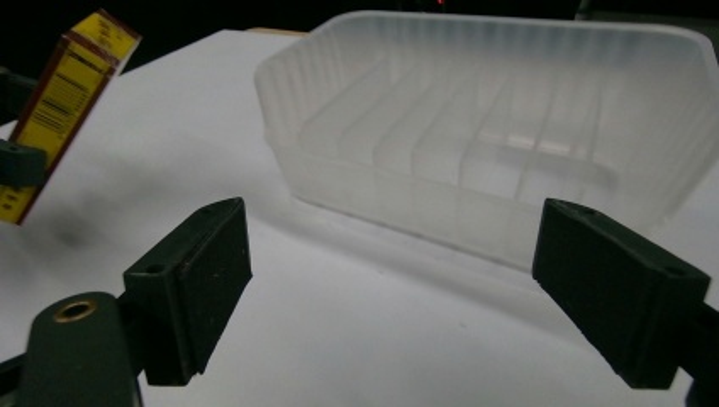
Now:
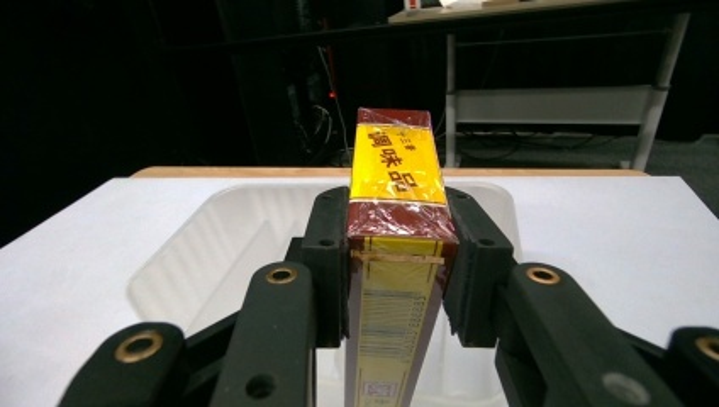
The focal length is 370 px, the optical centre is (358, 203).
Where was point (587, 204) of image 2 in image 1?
out of view
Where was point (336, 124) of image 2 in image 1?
hidden
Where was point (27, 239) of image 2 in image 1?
[152, 68]
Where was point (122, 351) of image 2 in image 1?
on the gripper
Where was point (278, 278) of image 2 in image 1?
on the gripper
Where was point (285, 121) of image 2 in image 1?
hidden
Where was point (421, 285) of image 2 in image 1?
moved
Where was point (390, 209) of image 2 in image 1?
moved
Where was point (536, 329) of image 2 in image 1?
on the gripper
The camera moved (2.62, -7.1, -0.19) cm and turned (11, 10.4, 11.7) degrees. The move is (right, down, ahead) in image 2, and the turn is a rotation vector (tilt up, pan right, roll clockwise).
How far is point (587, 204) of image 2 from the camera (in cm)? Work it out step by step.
Match in image 1: out of view, so can't triangulate
Estimated depth ≈ 37.0 cm
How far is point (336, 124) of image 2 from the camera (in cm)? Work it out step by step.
Match in image 1: hidden, so can't triangulate
Estimated depth ≈ 207.0 cm
